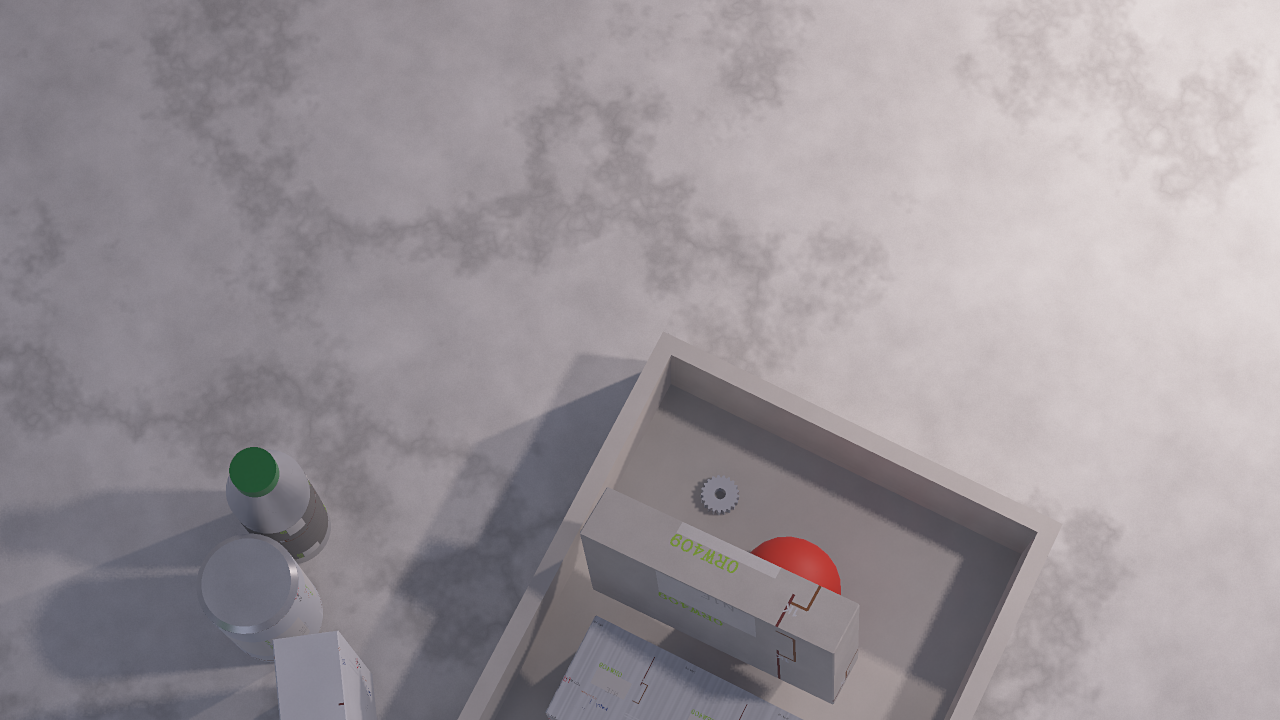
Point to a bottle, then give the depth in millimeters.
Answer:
[277,501], 1466 millimeters

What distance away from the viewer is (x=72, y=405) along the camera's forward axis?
5.349 feet

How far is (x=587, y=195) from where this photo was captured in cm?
167.3

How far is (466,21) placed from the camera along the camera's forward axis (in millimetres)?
1715

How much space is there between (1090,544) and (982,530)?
7.9 centimetres

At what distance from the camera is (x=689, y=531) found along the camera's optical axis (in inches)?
56.93

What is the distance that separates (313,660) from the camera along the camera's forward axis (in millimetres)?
1399

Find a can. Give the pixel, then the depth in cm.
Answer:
(257, 594), 146.6 cm

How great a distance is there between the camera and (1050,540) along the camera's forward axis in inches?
59.83

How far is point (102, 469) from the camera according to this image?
63.64 inches

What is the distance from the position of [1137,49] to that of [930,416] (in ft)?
1.081

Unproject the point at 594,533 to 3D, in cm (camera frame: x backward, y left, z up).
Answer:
(-145.0, 2.9, -11.1)

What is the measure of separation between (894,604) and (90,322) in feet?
2.009

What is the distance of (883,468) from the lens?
1.562 m

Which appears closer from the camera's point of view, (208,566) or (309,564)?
(208,566)

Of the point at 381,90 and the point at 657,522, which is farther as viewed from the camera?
the point at 381,90

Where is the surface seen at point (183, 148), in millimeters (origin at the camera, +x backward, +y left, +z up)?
(-1687, 339, 157)

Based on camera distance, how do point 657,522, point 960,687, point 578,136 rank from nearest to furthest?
point 657,522 → point 960,687 → point 578,136

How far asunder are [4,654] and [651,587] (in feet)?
1.529
